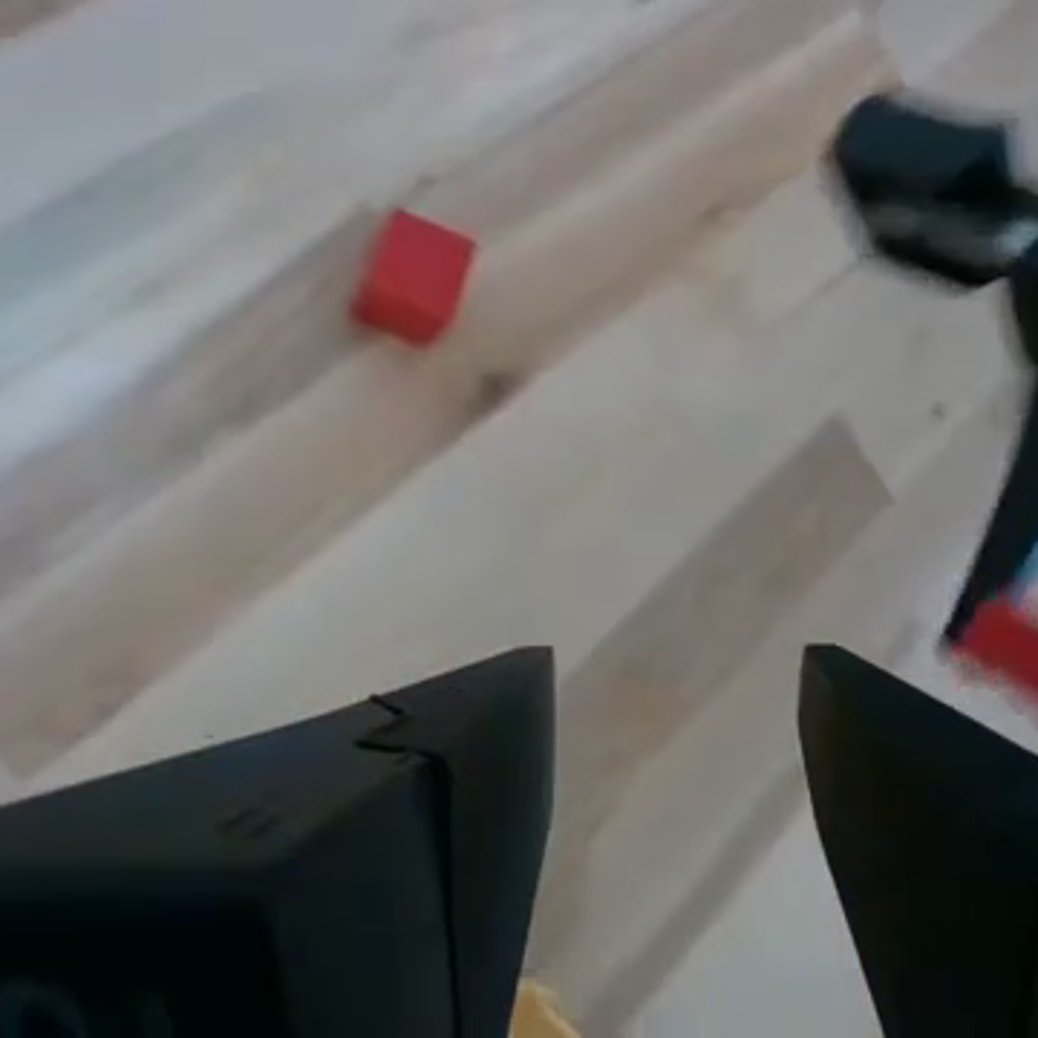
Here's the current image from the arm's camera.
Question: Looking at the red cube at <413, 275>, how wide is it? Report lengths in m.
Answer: 0.031

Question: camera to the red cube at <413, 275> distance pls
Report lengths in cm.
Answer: 29.7

